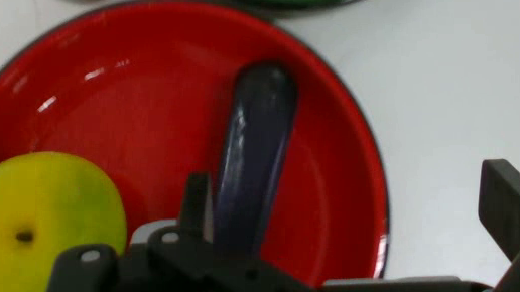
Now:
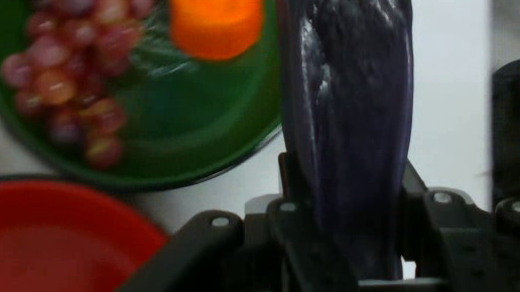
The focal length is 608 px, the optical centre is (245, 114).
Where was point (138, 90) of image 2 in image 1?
out of view
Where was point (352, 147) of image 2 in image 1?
out of view
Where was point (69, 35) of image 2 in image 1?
out of view
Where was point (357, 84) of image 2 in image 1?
out of view
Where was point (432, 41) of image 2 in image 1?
out of view
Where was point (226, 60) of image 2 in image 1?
out of view
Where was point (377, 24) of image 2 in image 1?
out of view
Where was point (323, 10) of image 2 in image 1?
out of view
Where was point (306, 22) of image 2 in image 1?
out of view
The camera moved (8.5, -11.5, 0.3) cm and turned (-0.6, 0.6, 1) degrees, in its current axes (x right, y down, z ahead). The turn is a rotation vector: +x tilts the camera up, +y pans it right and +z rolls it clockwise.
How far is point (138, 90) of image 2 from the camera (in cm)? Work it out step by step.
Same point in image 1: out of view, so can't triangulate
Estimated depth ≈ 40.1 cm
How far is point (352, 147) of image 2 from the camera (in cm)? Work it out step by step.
Same point in image 1: out of view, so can't triangulate
Estimated depth ≈ 16.5 cm
